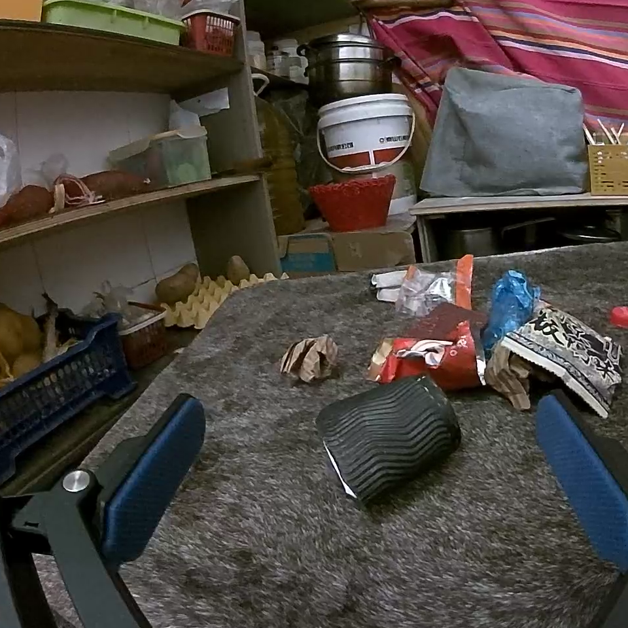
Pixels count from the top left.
Operator: What camera-frame translation would place the red bowl at (353,201) exactly where the black ribbed cup at (389,445) is (left/right, up/down, forward/back)?
Robot: right: 4.8 cm, down: 29.2 cm, back: 79.9 cm
Operator: Which is it in the photo: is the blue wrapper at (512,303) to the left or to the right of the red bottle cap at (625,316)?
Robot: left
Operator: If the crumpled brown paper at (311,358) were pushed to the black ribbed cup, would it move closer to the viewer or farther from the viewer?
Robot: closer
Operator: Horizontal direction for moving the red bottle cap at (625,316) to the red snack wrapper at (434,355)? (left/right)
Robot: left
Operator: The black-and-white printed packet doesn't move. Which way, right or left, does the crumpled brown paper at (311,358) need to travel in the image to reach it?
Robot: right
Operator: is the crumpled brown paper at (311,358) more than 3 cm across
Robot: yep
